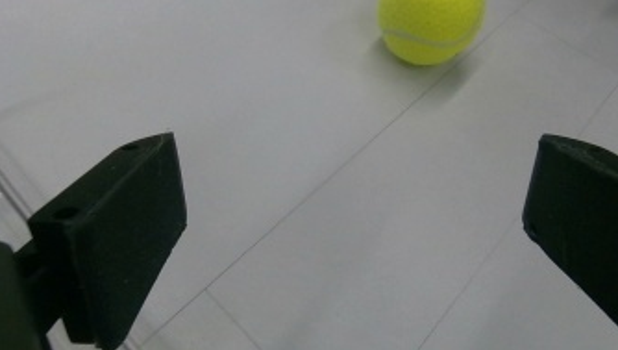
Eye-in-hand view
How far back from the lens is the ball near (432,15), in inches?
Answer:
9.0 inches from the camera.
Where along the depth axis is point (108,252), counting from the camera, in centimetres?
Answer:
The camera is 7.0 centimetres from point (108,252).
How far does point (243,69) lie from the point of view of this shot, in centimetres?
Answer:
That's 26.5 centimetres.
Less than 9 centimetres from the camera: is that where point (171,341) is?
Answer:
No
